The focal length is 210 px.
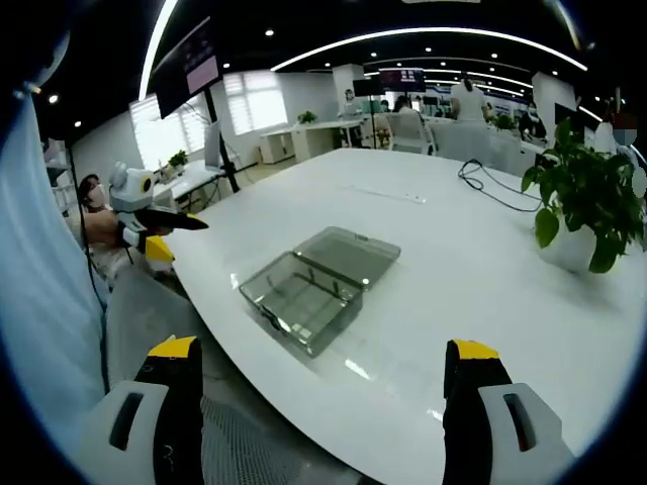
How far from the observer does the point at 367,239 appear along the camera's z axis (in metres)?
0.397

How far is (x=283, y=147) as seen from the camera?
4.445m

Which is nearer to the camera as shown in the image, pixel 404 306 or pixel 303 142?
pixel 404 306

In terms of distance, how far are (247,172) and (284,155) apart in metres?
0.937

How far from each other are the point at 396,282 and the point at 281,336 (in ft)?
0.664

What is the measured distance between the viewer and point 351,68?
3.863 m

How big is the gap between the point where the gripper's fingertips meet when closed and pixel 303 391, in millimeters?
149

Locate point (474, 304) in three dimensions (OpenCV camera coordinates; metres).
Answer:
(0.234, 0.089, 0.265)

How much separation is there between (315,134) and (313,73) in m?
3.150

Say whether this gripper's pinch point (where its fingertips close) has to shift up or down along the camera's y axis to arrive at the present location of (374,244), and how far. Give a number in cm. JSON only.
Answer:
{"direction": "up", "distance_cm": 6.8}

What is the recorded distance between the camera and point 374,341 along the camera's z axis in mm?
261

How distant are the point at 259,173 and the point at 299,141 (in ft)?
3.446

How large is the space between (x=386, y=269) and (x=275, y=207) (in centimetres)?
44.7

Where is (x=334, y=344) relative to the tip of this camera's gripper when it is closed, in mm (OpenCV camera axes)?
(9, 69, 142)

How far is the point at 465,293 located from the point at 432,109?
605.2 cm

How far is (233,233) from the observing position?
0.567 metres

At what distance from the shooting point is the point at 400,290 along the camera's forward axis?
1.059ft

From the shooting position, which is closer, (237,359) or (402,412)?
(402,412)

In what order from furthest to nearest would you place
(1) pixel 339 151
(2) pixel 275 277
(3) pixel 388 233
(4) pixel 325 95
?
(4) pixel 325 95 → (1) pixel 339 151 → (3) pixel 388 233 → (2) pixel 275 277

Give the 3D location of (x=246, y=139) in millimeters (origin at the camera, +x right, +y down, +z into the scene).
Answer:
(-1816, -2501, 4307)

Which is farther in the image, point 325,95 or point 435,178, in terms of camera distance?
point 325,95

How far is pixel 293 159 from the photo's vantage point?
4.457m

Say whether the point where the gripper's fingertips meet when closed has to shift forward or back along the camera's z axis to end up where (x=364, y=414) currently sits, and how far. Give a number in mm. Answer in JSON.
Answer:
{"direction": "forward", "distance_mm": 57}

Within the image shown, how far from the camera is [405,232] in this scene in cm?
44.5

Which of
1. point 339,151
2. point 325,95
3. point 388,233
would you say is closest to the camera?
point 388,233

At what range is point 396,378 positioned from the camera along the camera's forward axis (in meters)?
0.212

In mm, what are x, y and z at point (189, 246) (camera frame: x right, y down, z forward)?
(-410, -4, 561)
